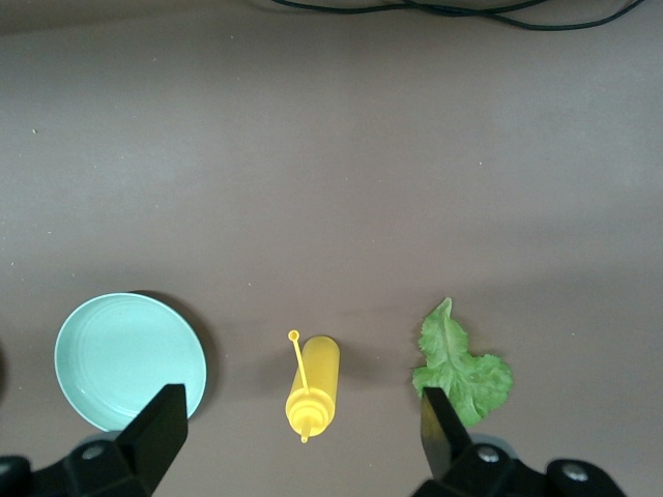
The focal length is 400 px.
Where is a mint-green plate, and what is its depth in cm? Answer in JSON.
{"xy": [122, 346], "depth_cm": 52.5}
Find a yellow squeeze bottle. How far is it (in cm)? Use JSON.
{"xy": [312, 399], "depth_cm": 37.5}
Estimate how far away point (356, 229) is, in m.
0.49
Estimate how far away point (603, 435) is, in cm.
51.8
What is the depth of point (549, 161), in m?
0.47
